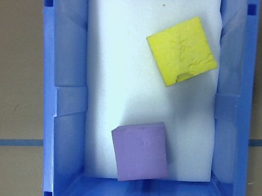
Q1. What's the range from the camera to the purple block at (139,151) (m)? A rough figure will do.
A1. 0.34 metres

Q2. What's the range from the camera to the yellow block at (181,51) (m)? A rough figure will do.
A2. 0.33 metres

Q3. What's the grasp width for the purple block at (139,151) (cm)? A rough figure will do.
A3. 6 centimetres

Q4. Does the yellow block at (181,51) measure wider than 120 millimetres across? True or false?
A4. false

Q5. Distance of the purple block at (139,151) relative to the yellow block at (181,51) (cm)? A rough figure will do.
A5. 12 centimetres

